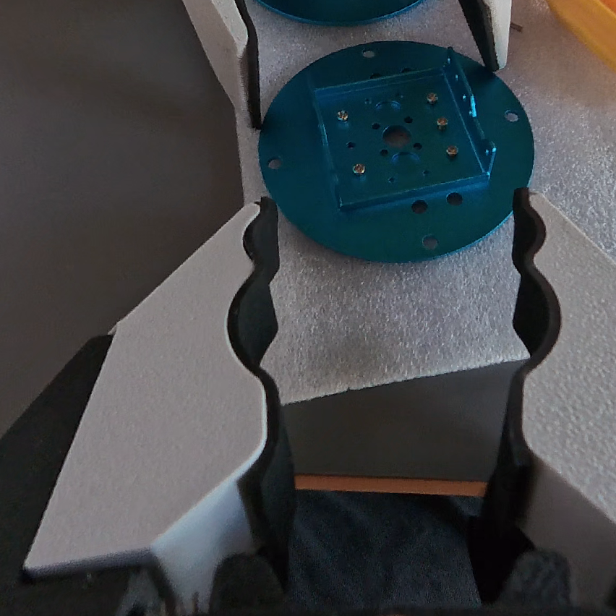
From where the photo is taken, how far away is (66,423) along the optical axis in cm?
8.5

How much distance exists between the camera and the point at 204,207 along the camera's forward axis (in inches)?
6.76

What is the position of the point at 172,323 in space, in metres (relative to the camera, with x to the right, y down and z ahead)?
(-0.020, 0.001, 0.099)

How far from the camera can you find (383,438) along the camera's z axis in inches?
5.51

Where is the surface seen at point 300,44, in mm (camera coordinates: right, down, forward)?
(-1, -89, 188)

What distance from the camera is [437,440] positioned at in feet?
0.452

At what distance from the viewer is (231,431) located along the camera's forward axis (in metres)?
0.080

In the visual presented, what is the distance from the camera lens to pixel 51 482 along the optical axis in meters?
0.077

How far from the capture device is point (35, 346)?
6.42 inches

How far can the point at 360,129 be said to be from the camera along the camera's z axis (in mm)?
166

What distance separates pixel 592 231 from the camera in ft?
0.484

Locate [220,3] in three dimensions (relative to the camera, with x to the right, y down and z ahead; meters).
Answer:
(-0.022, -0.080, 0.150)
